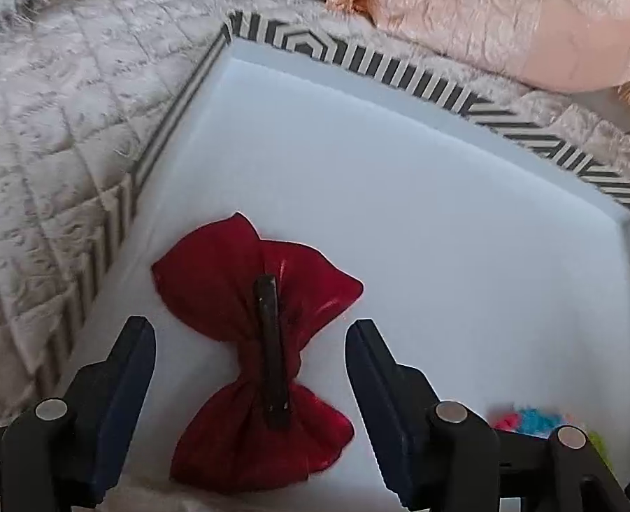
From this vantage point, how far off is the spot at pixel [574, 48]?
Answer:
About 11 inches from the camera.
What's the depth of the spot at pixel [220, 194] in this frame?
Answer:
I'd say 8 inches.
Depth to the spot at pixel [64, 305], please.
Answer:
I'd say 5 inches.
